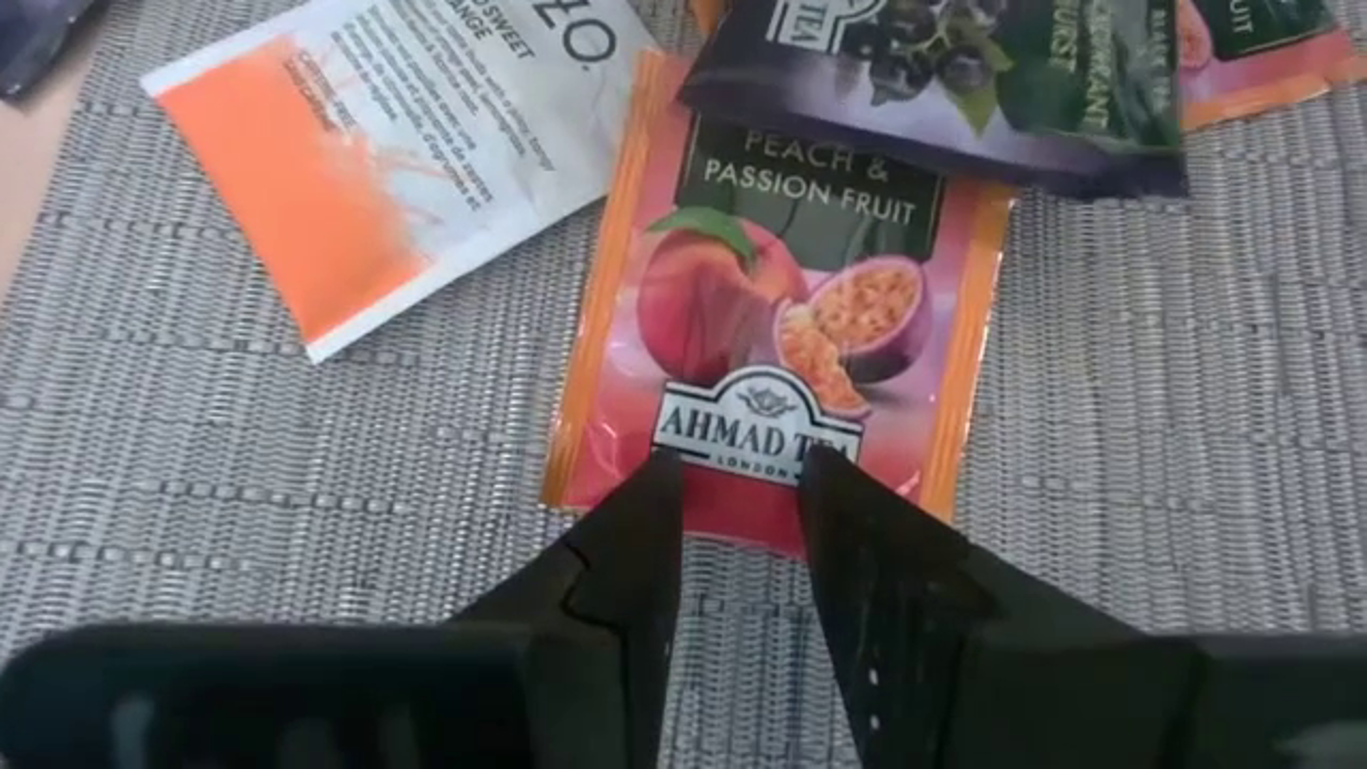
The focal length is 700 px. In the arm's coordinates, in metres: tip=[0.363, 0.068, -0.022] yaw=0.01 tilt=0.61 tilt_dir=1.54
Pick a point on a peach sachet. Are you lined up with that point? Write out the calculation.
Peach sachet: pixel (780, 321)
Going straight down, the gripper lands at: (749, 502)
Gap right in the picture ≈ 0.004 m
Gap up in the picture ≈ 0.025 m
Picture right, in the arm's axes = (cos(yaw), sin(yaw)) = (cos(0.01), sin(0.01)) = (1.000, 0.010)
Picture up, in the arm's axes = (-sin(yaw), cos(yaw)) = (-0.010, 1.000)
Move = gap right × picture right + gap up × picture up = 0.004 × (1.000, 0.010) + 0.025 × (-0.010, 1.000) = (0.004, 0.025) m
New position = tip + move = (0.363, 0.068) + (0.004, 0.025) = (0.367, 0.093) m
Distance to move = √(0.004² + 0.025²) = 0.025 m
Lined up (within 0.02 m)? 0.025 ≥ 0.02, so no
